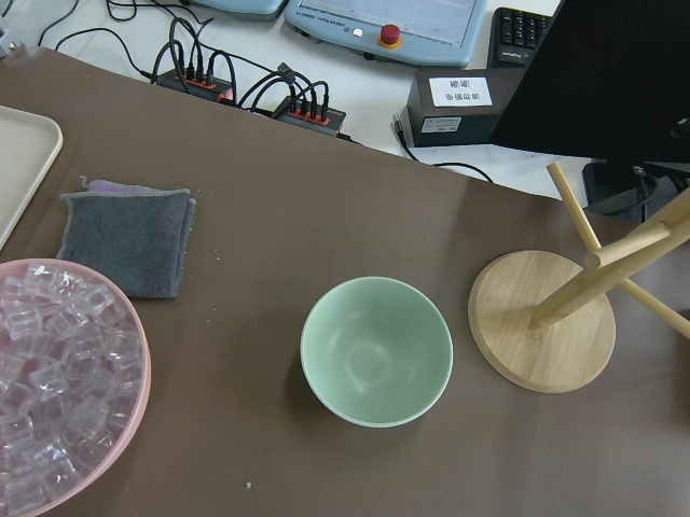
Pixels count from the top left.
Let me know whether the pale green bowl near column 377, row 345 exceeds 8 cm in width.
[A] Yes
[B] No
A
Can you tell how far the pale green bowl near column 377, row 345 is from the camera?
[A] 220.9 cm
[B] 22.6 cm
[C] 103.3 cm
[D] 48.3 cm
D
